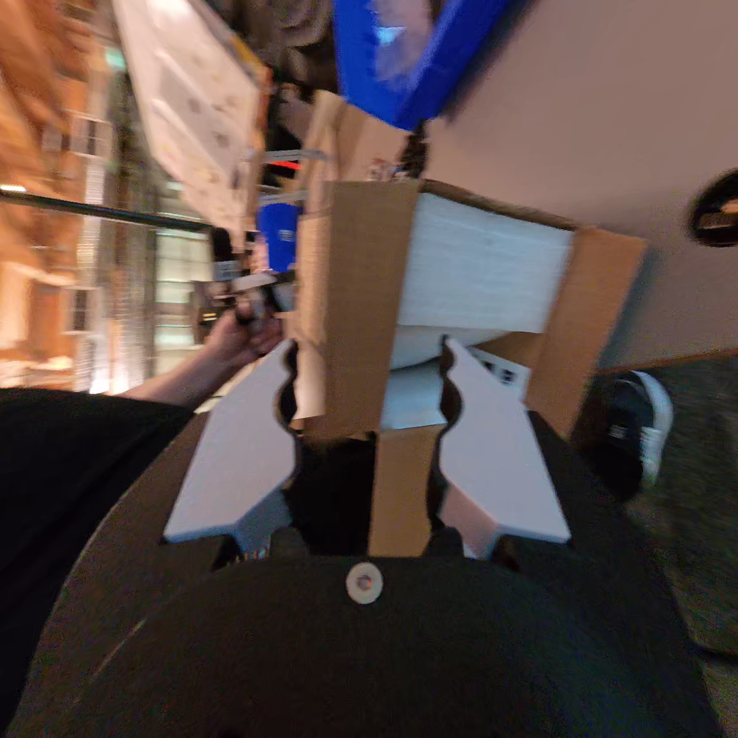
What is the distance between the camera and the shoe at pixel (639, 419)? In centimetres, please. The camera is 75.6 centimetres from the shoe at pixel (639, 419).
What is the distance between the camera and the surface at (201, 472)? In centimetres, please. Around 7.1 centimetres.
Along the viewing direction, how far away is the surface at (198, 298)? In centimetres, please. 361.2 centimetres.
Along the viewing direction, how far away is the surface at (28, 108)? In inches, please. Depth: 170.3 inches.
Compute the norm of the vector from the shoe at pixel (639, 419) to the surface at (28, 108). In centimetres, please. ~750.0 centimetres
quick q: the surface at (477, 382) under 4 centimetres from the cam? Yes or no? no
